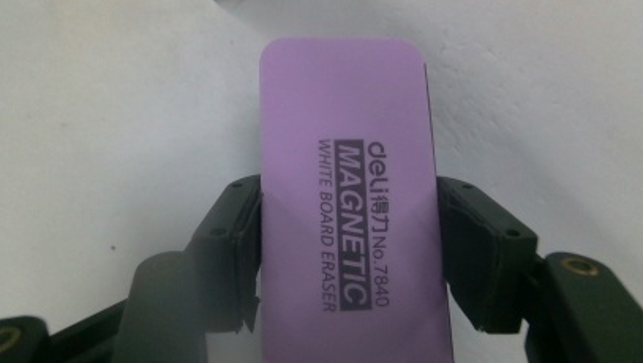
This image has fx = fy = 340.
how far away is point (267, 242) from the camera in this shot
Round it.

9 cm

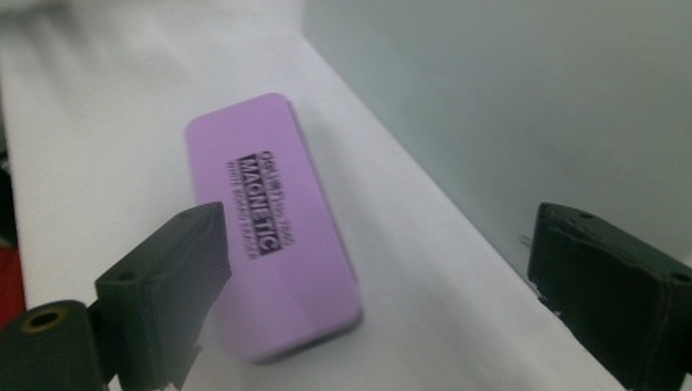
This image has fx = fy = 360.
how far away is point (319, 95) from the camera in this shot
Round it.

20 cm

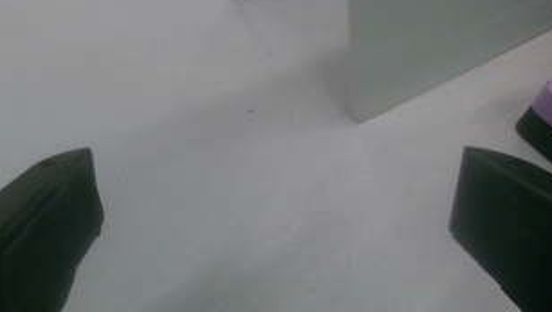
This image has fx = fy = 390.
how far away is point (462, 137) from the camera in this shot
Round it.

20 cm

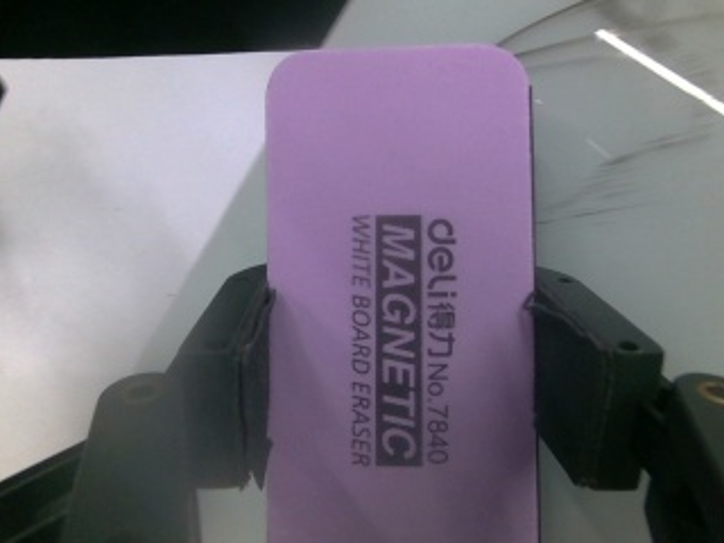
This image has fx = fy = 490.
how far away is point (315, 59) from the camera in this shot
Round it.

9 cm

